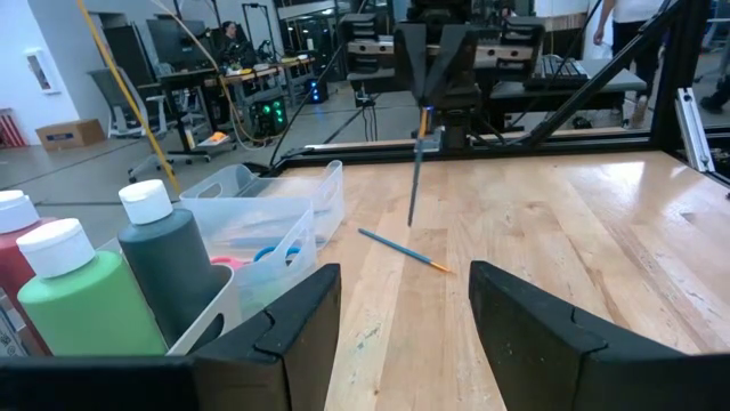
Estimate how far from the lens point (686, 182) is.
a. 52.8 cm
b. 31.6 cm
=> a
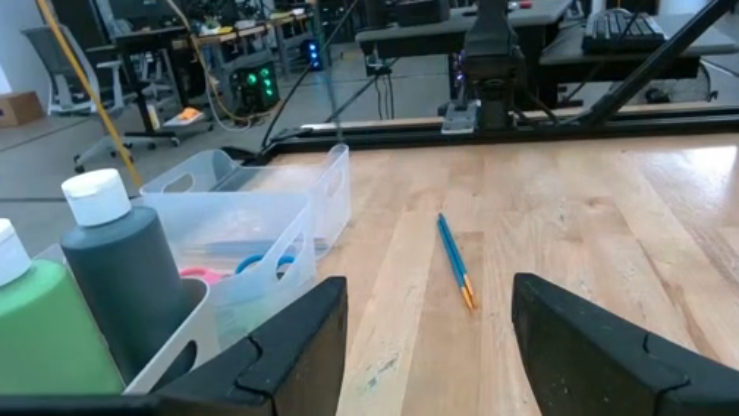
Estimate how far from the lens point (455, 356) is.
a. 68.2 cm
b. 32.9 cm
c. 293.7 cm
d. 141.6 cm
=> b
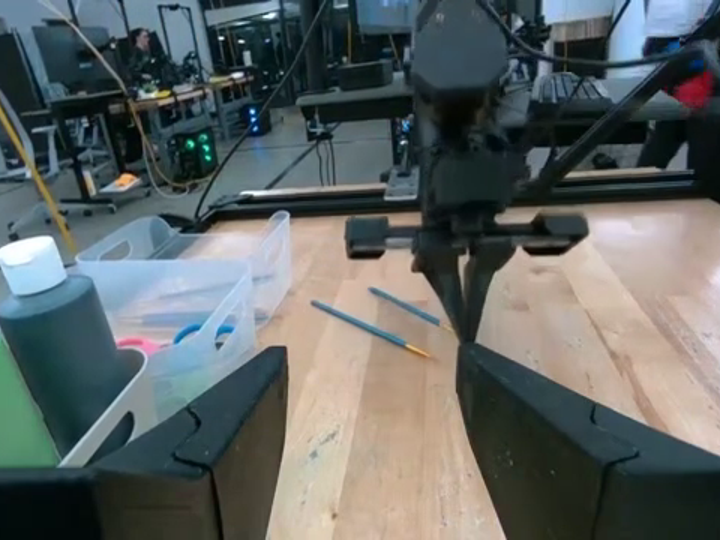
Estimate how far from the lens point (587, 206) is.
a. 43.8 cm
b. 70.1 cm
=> b
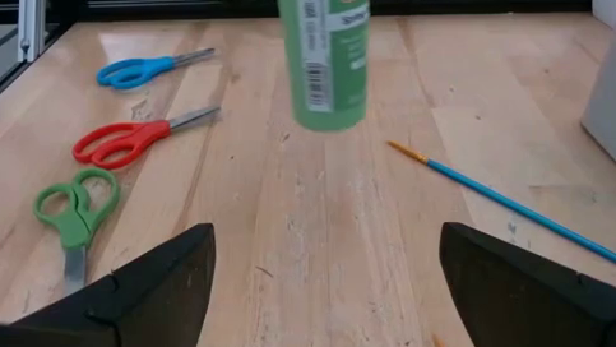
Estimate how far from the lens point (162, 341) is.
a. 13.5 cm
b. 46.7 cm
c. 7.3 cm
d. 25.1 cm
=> c
